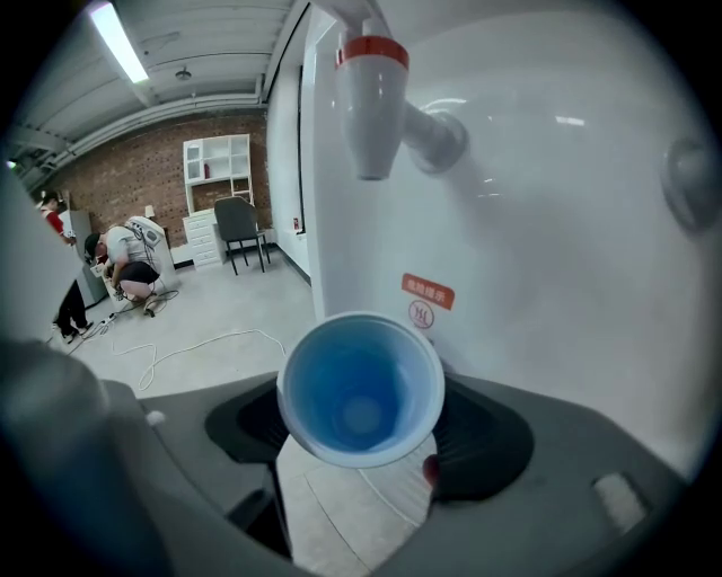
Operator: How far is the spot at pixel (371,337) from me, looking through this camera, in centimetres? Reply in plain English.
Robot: 9 centimetres.
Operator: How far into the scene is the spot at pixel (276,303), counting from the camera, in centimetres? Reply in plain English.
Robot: I'd say 117 centimetres.
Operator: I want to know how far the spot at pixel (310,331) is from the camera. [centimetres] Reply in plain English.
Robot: 8 centimetres from the camera.
